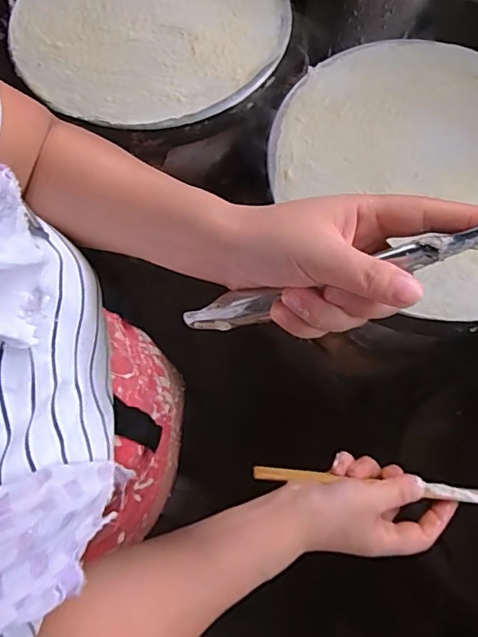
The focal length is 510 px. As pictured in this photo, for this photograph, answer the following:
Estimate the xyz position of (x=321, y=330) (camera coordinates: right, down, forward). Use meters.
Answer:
(0.045, 0.002, 0.270)

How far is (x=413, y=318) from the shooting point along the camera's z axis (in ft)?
1.718

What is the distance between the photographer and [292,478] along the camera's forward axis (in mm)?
468

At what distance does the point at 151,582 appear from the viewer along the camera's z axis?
38.3 cm

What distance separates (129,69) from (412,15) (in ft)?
1.586

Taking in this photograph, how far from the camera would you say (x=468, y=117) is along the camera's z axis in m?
0.568

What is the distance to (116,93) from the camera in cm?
59.6

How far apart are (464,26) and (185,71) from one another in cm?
47.0

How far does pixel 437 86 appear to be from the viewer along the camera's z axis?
581mm

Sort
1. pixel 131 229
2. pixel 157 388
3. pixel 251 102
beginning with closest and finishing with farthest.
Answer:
pixel 131 229, pixel 251 102, pixel 157 388

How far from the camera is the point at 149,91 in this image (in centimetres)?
59.4

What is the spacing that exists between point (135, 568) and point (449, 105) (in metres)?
0.570

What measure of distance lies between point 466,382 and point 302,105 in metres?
0.465

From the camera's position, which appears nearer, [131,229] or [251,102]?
[131,229]

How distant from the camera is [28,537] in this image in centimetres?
26.0

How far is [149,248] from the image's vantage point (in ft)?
1.067

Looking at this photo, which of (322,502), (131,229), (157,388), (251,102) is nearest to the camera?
(131,229)

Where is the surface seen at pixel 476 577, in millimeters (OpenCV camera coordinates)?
(290, 297, 666)

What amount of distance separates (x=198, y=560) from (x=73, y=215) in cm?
25.5

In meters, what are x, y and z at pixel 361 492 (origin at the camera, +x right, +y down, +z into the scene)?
(0.098, 0.128, 0.425)

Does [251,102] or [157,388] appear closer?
[251,102]

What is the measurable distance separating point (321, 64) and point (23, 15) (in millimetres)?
409

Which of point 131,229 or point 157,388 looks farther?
point 157,388
